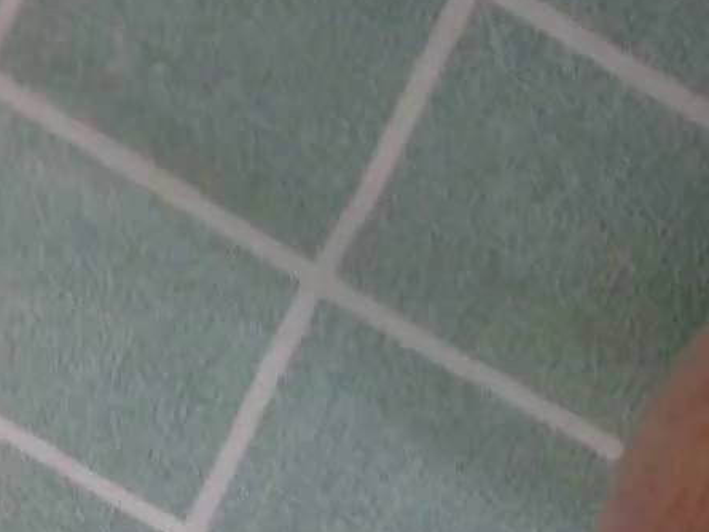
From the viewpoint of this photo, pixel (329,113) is 17.3 centimeters away.
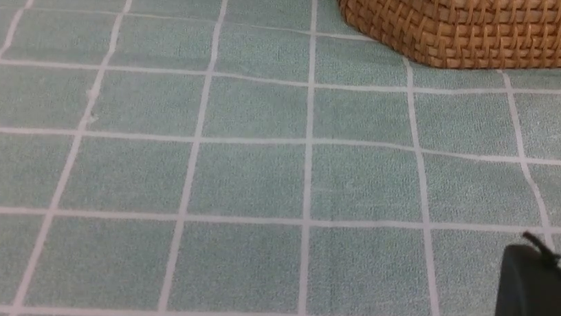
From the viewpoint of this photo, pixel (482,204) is 24.9 centimeters away.
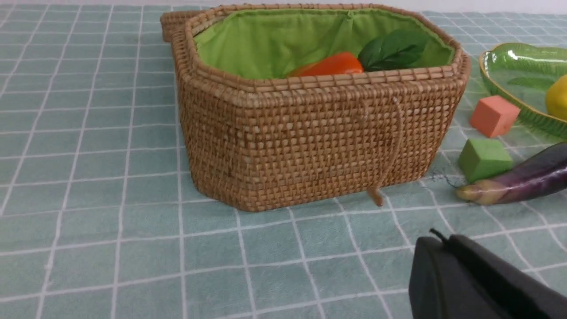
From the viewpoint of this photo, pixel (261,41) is 41.3 centimeters away.
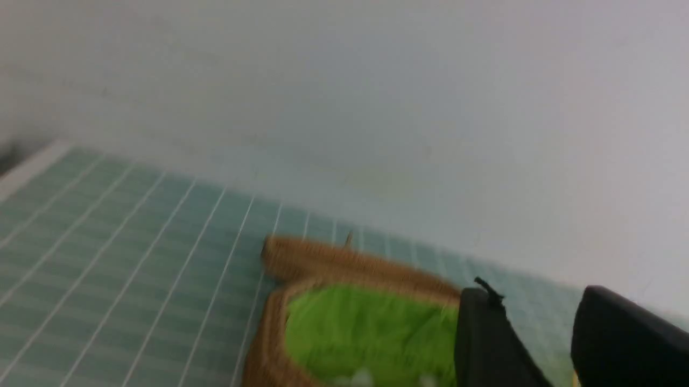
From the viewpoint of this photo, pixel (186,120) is 68.0 centimeters away.
